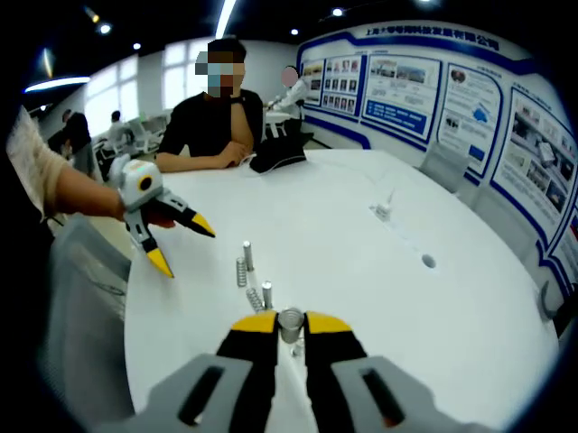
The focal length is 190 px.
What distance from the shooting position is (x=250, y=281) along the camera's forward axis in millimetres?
286

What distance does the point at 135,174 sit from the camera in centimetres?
19.2

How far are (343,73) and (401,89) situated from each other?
1.203m

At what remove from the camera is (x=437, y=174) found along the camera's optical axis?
1362 mm

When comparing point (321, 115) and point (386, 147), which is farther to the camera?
point (321, 115)

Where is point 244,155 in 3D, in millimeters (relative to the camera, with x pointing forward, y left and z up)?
(643, 175, 245)

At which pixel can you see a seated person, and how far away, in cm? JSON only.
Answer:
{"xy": [217, 125], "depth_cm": 65.1}

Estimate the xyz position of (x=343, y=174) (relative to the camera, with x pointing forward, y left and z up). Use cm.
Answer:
(64.3, -18.2, 17.3)

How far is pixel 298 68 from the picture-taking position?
3.377 meters

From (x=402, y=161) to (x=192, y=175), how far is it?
1.031 m

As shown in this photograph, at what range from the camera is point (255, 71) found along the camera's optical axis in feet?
10.500

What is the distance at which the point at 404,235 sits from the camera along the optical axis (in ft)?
1.308

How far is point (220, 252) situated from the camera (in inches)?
12.91

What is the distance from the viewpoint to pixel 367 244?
1.217ft

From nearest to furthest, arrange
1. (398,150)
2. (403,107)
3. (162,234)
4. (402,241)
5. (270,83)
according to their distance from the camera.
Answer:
1. (162,234)
2. (402,241)
3. (403,107)
4. (398,150)
5. (270,83)

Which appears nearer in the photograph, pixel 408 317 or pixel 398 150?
pixel 408 317

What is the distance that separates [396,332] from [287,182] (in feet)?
1.550

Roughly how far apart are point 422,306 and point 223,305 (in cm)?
32.9
